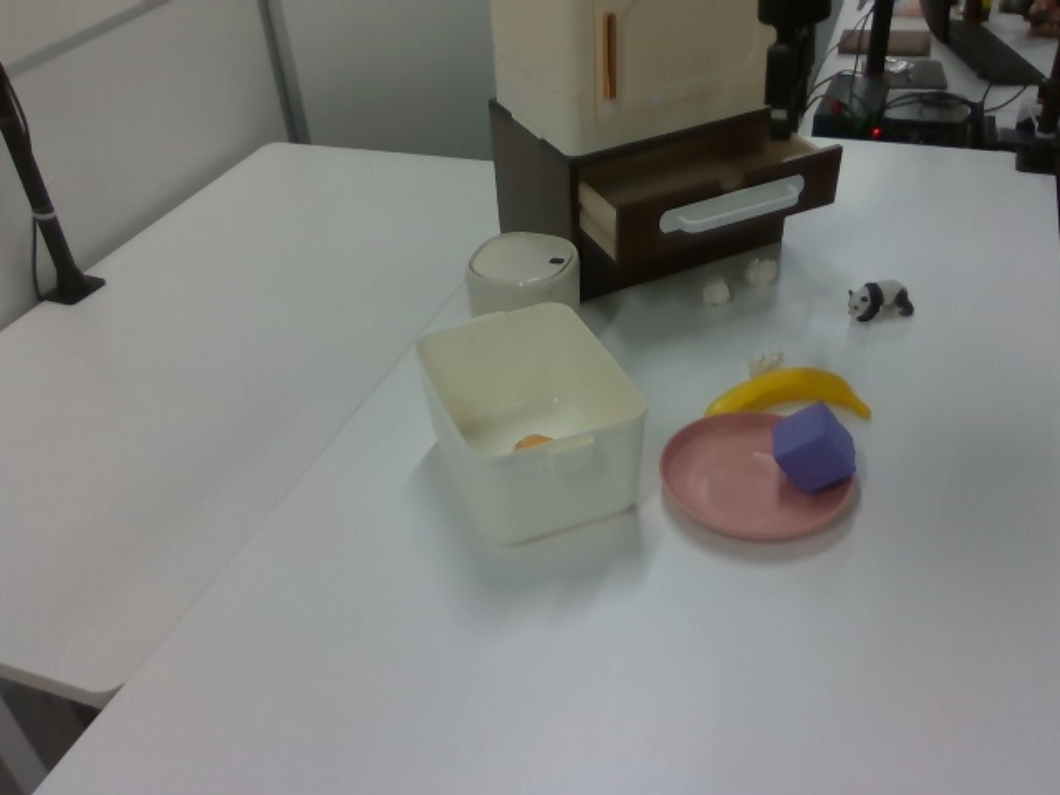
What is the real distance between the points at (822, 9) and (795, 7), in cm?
2.9
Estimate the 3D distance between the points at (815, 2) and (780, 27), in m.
0.04
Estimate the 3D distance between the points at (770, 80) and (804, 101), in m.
0.13
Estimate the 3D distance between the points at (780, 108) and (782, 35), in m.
0.07
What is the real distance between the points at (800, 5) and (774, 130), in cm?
12.5
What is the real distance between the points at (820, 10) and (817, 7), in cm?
0.6
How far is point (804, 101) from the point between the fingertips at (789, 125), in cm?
4.6
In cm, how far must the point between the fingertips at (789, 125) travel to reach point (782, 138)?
4.9
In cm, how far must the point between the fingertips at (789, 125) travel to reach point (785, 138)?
5.0
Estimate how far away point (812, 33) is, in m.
1.12
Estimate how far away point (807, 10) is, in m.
1.02
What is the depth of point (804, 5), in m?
1.02
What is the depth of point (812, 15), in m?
1.03
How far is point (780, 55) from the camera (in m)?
1.02
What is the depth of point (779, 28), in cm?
103.8
